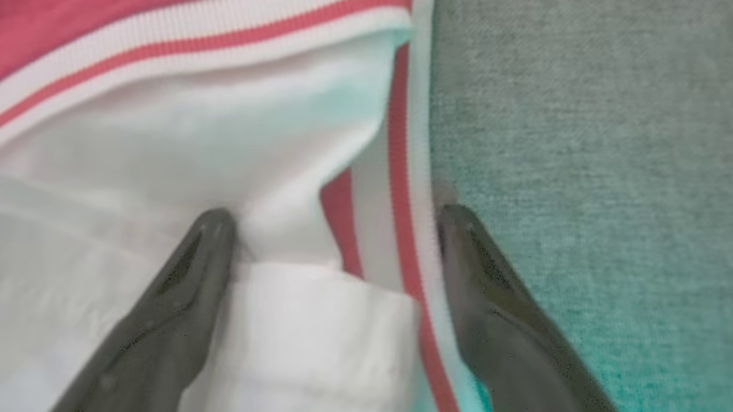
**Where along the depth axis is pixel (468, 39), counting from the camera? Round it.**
11 cm, roughly.

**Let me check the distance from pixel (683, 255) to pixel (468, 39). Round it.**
Around 6 cm.

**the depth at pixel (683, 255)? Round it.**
The camera is 10 cm from pixel (683, 255).

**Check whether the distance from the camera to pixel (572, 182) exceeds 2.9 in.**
yes

